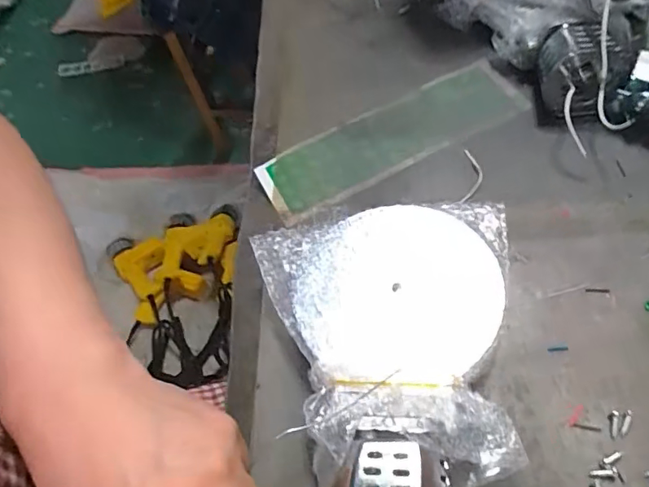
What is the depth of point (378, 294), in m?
0.278
